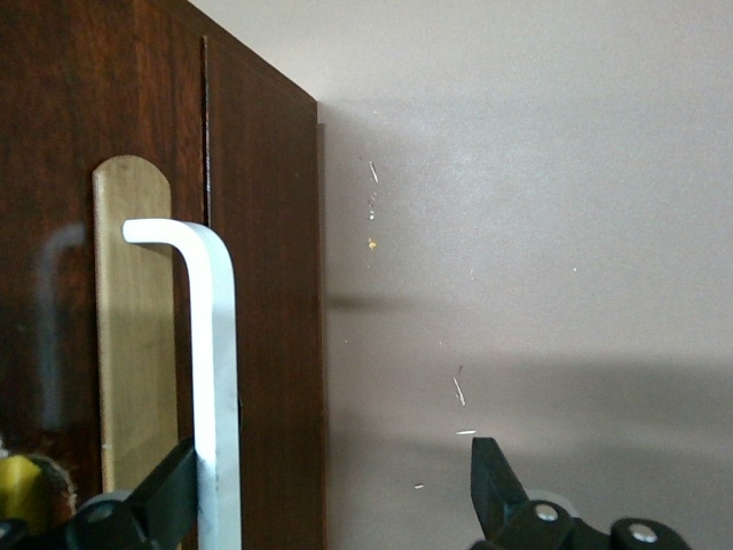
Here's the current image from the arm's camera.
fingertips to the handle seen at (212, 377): 5.8 cm
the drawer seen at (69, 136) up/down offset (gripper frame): 10.6 cm up
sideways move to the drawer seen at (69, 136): 7.7 cm left
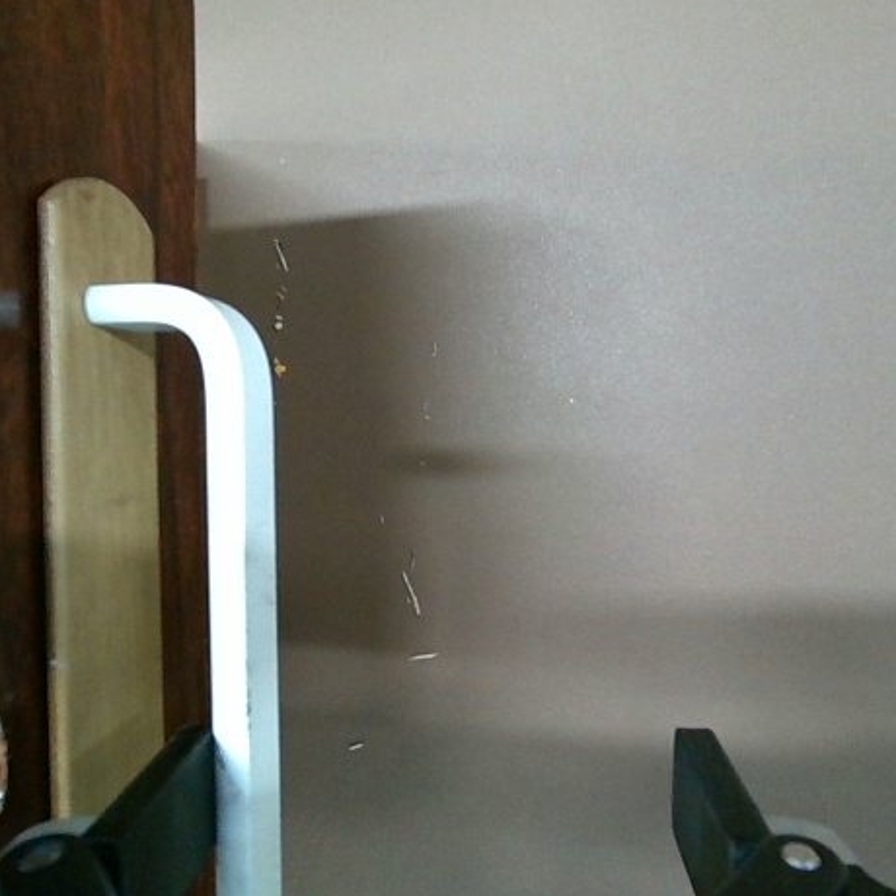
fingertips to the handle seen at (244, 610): 5.8 cm
